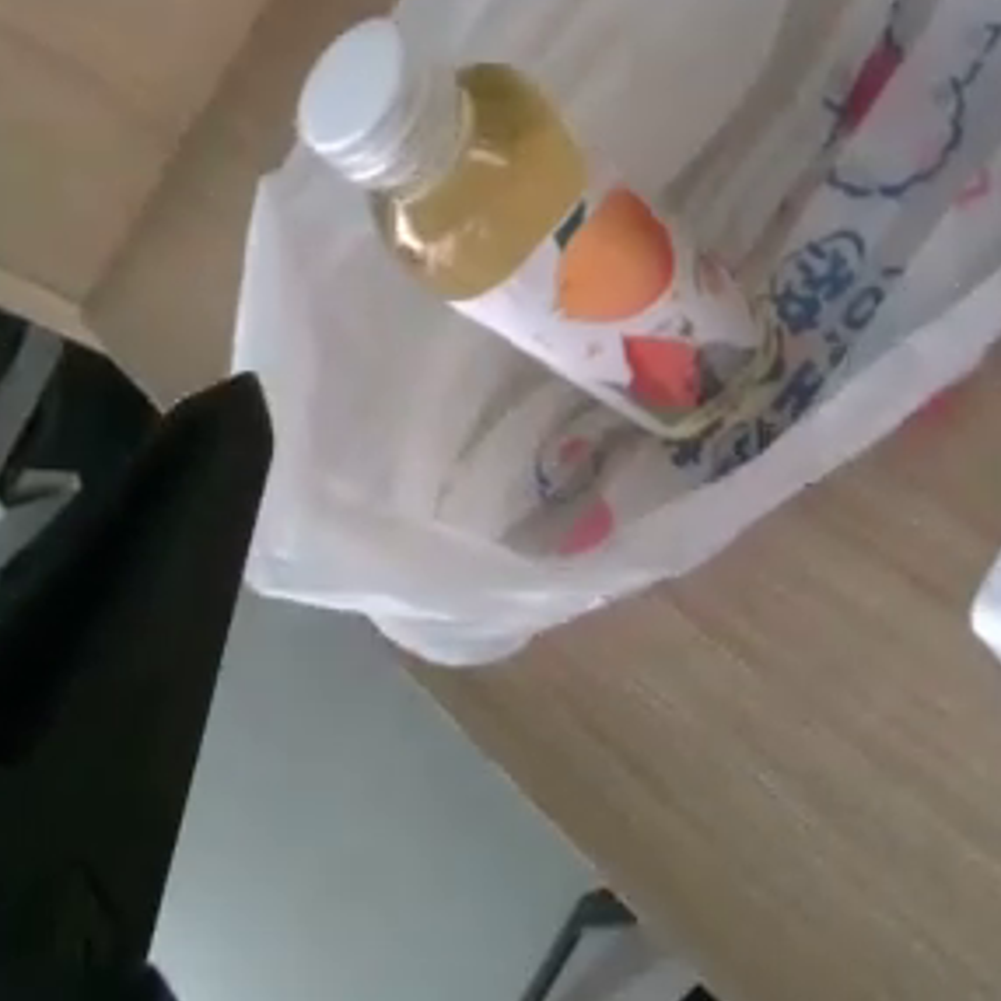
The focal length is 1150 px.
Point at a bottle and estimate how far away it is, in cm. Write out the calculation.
Location: (505, 208)
Edges: (455, 305), (593, 162)
Size in pixels = √((593 − 455)² + (305 − 162)²) = 199 px
True size ≈ 5.5 cm
Depth = focal length × true size ÷ size in pixels = 1150 × 5.5 ÷ 199 = 31.8 cm
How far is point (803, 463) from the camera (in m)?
0.336
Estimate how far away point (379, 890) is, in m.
1.437
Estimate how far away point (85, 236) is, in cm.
68.9
